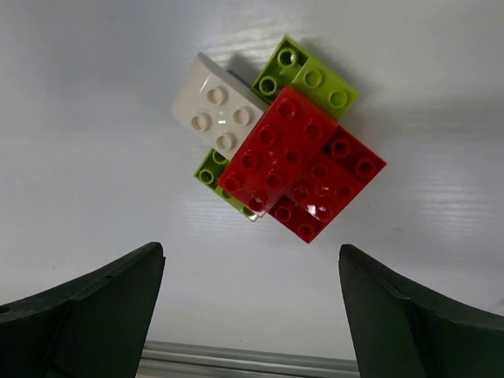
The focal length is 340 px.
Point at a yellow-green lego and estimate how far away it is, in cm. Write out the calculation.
Location: (291, 65)
Edges: (269, 62), (339, 117)
Span in pixels = √((339 - 269)² + (117 - 62)²) = 89 px
Physical span ≈ 4.6 cm
Depth = focal length × physical span / span in pixels = 340 × 4.6 / 89 = 17.6 cm
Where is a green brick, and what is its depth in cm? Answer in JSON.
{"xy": [214, 165], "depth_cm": 20.6}
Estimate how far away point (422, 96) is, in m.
0.19
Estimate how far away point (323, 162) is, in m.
0.17
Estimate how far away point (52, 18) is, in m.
0.22
